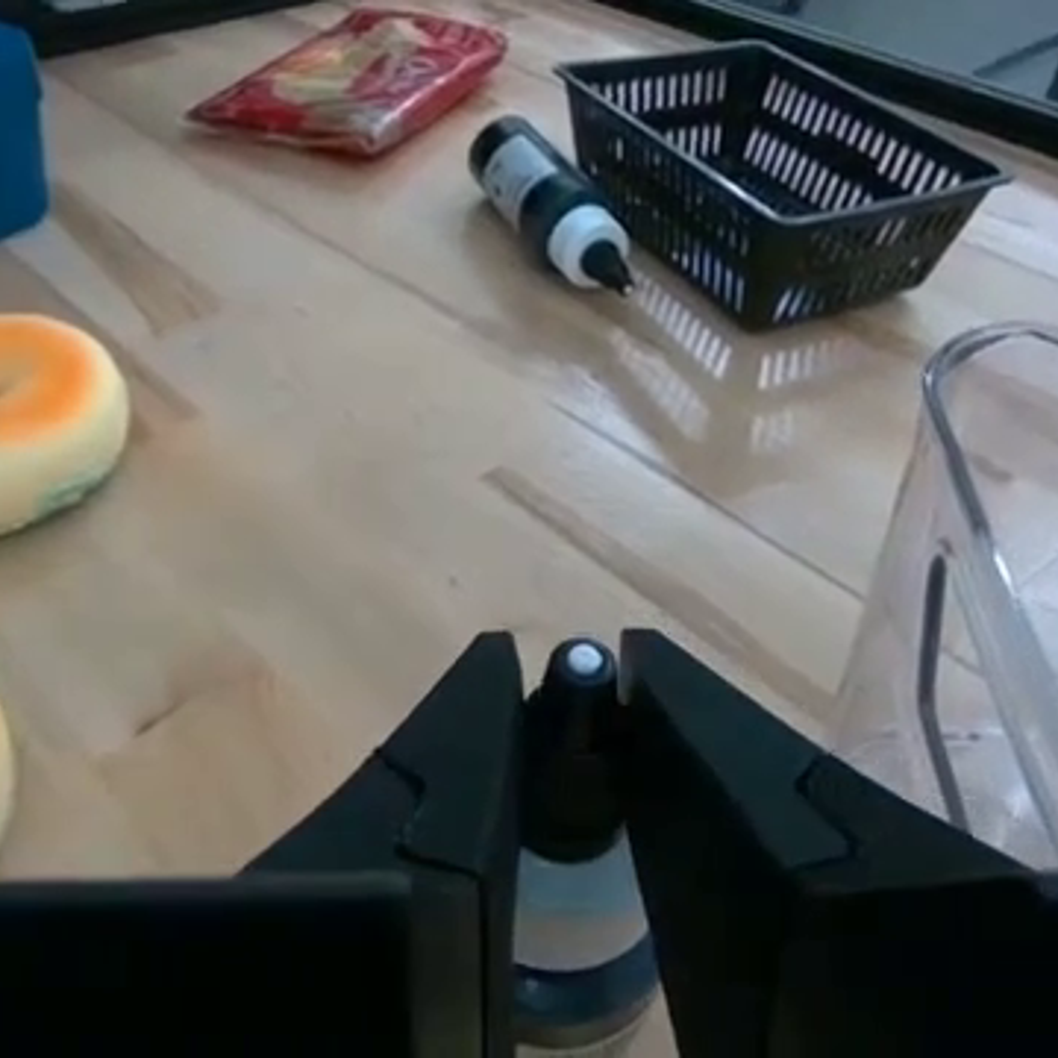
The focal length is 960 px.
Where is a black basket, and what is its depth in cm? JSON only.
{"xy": [818, 236], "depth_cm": 32.2}
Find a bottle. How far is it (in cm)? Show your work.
Pixel: (539, 189)
Opposite edges: (520, 238), (588, 183)
Apparent size = √((588 - 520)² + (238 - 183)²) = 87 px
Actual size ≈ 3.3 cm
Depth = focal length · actual size / apparent size = 960 · 3.3 / 87 = 36.4 cm
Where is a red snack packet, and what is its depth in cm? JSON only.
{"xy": [368, 83], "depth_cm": 47.4}
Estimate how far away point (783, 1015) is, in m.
0.06
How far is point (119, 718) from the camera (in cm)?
22.5
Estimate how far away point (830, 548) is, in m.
0.28
